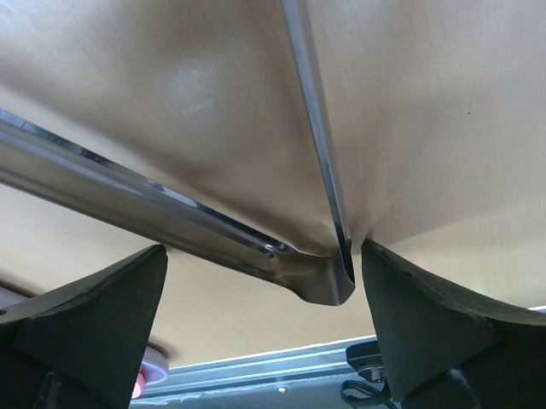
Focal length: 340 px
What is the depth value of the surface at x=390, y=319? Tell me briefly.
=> Maybe 4.4 inches.
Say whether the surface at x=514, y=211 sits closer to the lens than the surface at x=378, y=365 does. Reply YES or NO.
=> YES
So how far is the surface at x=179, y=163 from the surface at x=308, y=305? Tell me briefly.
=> About 4.5 inches, straight-line.
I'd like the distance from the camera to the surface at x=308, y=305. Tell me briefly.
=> Somewhere near 7.4 inches.
